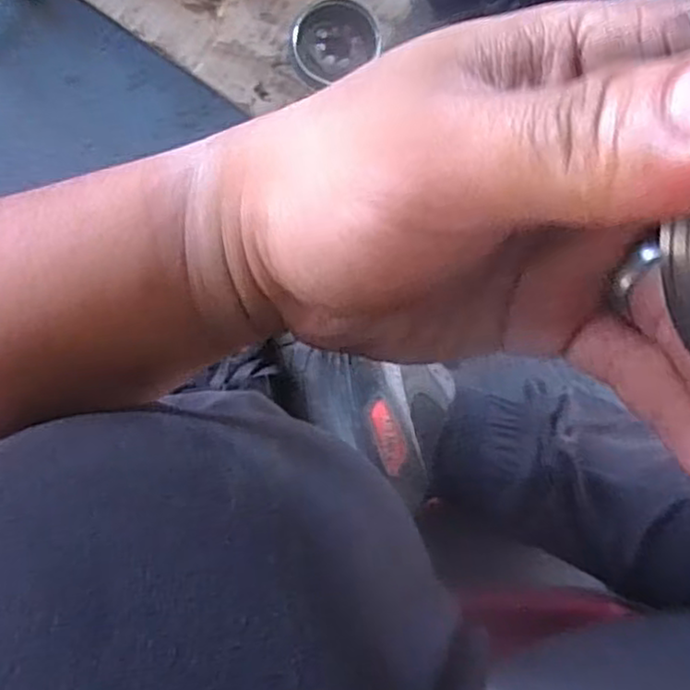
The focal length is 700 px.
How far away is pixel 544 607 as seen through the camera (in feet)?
1.79

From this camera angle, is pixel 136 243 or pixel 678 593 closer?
pixel 136 243

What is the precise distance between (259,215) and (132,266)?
0.04 metres

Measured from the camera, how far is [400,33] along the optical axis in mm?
569

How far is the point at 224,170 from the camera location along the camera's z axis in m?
0.16

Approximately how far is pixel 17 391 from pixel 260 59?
46.5 centimetres

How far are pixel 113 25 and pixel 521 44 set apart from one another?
512 millimetres

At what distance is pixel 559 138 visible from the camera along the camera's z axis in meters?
0.10

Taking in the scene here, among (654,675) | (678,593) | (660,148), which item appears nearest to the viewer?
(660,148)

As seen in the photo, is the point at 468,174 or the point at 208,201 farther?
the point at 208,201

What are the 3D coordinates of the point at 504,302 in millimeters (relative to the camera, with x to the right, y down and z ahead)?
(38, -11, 176)

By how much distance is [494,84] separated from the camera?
0.13 metres

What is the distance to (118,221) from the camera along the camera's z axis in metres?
0.16

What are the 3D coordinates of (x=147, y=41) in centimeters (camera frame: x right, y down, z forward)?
(-16.3, -25.0, 54.9)

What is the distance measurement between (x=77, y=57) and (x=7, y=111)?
2.84 inches

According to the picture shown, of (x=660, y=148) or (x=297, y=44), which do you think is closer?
(x=660, y=148)

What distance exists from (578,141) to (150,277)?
0.10 meters

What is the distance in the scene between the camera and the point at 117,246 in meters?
0.16

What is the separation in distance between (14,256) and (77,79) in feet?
1.50

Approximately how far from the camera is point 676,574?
52.5 cm

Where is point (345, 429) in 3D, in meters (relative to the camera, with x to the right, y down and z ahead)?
(-0.001, 0.057, 0.498)

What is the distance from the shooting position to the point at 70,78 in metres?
0.55

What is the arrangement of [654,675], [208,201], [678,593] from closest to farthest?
[208,201] < [654,675] < [678,593]
